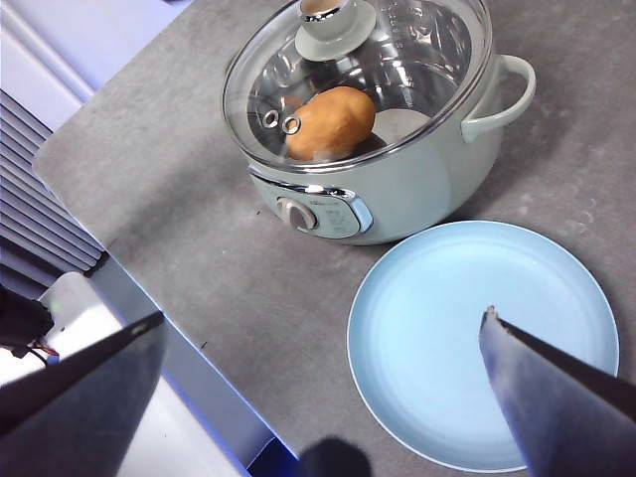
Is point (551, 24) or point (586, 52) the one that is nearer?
point (586, 52)

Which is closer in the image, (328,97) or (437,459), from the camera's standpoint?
(437,459)

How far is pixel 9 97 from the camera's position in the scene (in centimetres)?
124.6

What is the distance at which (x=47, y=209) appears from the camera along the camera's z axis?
1.443 meters

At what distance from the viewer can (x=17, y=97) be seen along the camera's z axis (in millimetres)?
1262

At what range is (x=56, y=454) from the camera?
83 millimetres

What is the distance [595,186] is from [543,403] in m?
0.366

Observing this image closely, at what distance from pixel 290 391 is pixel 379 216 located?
0.581 ft

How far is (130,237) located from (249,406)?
0.935 ft

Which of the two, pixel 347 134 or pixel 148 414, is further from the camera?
pixel 148 414

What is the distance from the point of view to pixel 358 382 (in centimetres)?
37.1

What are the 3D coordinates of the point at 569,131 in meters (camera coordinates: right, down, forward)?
(0.237, -0.103, 0.439)

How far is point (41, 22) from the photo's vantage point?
1.213m

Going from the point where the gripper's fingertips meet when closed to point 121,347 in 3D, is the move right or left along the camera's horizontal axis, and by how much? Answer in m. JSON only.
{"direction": "left", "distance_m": 0.047}

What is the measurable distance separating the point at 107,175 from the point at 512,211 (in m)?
0.553

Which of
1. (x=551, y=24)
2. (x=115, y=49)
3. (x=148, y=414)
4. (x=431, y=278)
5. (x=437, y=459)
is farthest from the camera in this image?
(x=115, y=49)

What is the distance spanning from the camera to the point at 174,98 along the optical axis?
0.700 m

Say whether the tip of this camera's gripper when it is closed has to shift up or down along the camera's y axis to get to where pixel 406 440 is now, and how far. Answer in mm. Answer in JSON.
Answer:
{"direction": "down", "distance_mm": 129}

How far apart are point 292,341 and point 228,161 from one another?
10.72 inches

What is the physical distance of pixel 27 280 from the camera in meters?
1.487

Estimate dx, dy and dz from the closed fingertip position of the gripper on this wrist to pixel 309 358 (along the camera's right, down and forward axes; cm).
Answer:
(-1.5, 8.7, 28.2)

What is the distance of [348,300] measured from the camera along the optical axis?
0.431 meters

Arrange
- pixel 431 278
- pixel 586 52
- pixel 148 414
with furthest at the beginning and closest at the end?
1. pixel 586 52
2. pixel 148 414
3. pixel 431 278

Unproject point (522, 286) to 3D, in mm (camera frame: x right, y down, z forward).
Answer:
(165, 42, 377)

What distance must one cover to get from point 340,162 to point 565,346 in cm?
22.3

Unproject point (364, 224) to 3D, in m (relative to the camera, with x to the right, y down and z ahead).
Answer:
(0.033, -0.011, 0.381)

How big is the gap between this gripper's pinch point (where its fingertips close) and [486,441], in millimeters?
260
